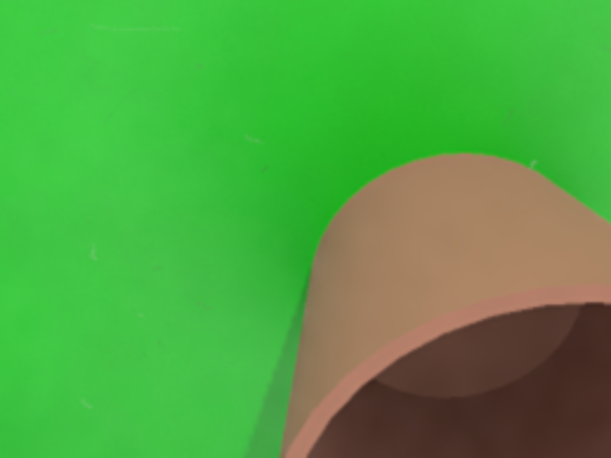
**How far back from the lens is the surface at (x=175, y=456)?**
Roughly 258 millimeters

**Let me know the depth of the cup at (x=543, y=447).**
Roughly 234 millimeters

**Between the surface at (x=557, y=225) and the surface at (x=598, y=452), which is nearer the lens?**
The surface at (x=557, y=225)

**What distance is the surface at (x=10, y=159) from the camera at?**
Roughly 218 millimeters

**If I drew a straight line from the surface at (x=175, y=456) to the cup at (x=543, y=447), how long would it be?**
Roughly 86 millimeters

